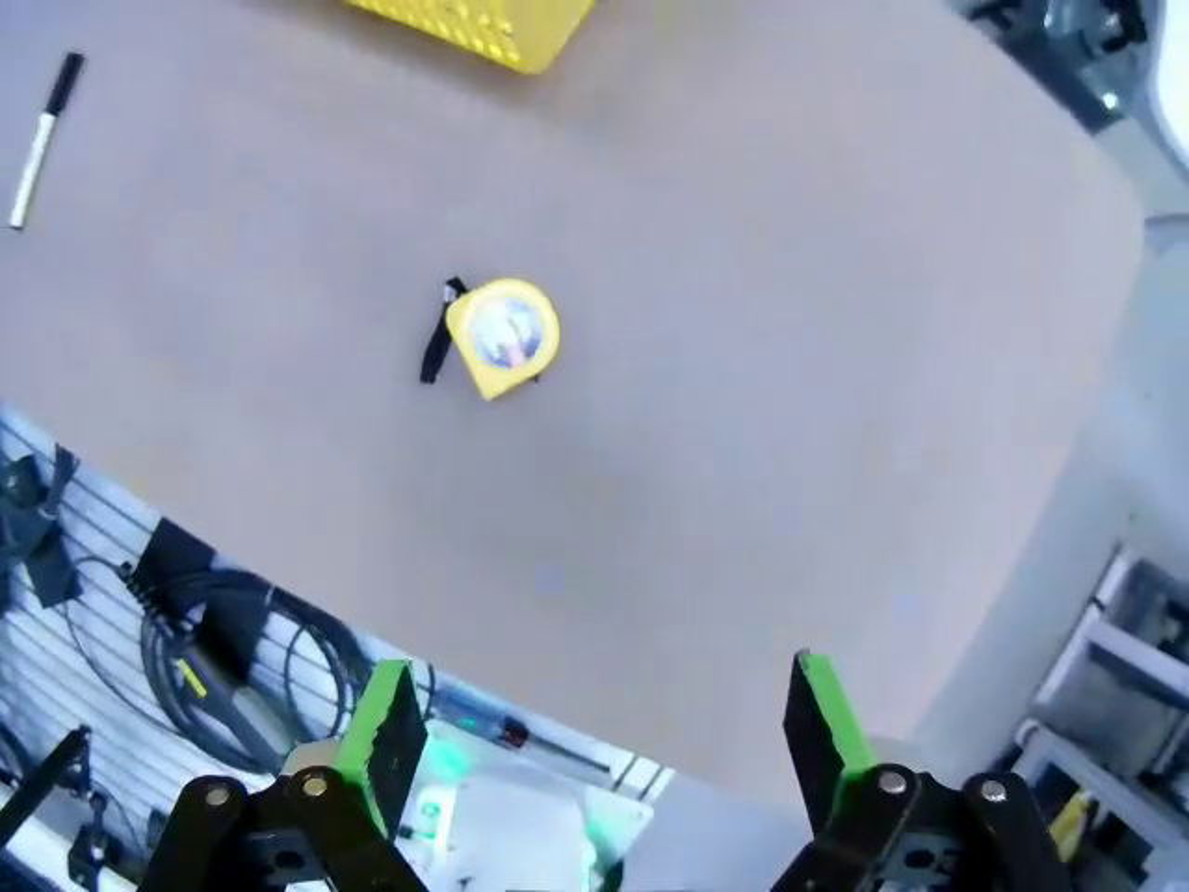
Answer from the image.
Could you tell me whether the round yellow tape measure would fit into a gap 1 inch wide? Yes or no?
No
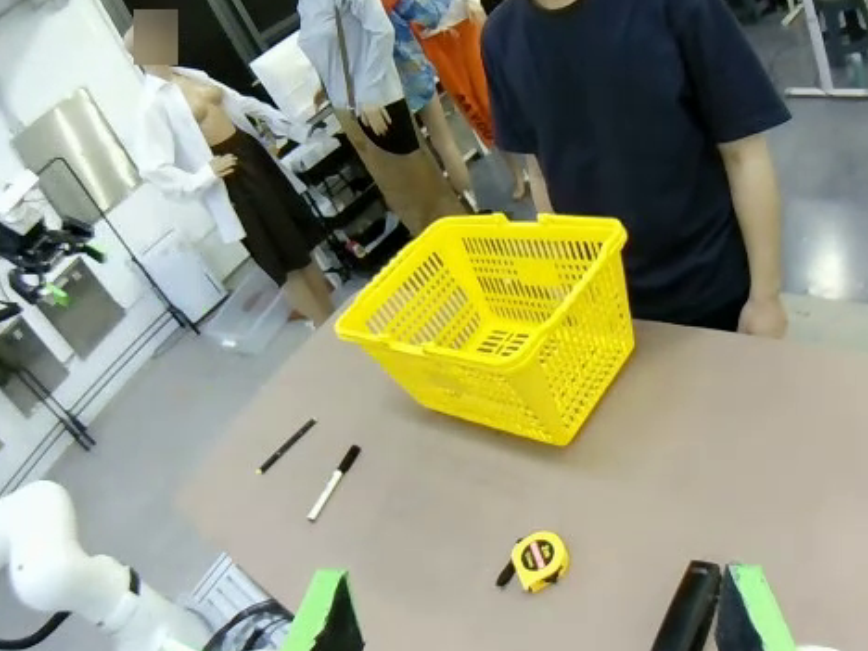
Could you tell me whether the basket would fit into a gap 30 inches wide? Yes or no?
Yes
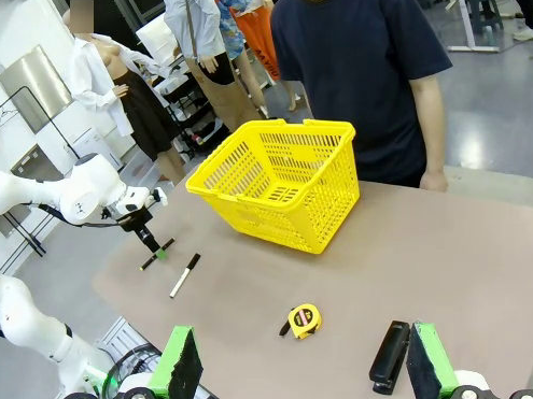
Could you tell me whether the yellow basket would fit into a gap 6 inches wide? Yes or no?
No
